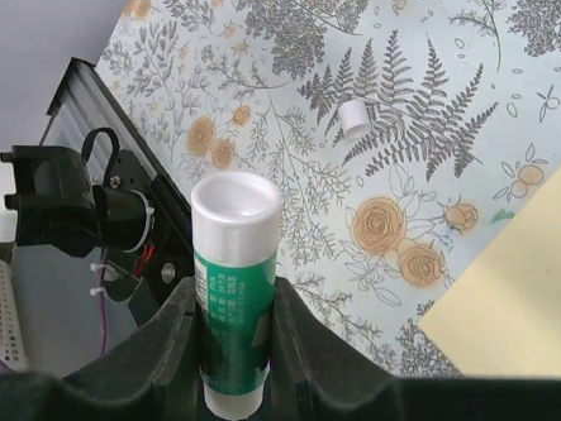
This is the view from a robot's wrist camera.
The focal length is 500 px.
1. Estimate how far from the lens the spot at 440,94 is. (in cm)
About 33.4cm from the camera.
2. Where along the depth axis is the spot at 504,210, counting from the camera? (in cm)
I'd estimate 29.7cm.
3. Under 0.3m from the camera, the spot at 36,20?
Nope.
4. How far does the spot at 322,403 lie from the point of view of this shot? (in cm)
About 6.2cm from the camera.
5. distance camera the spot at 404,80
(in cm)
Approximately 35.2cm.
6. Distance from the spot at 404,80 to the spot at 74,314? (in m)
About 0.468m.
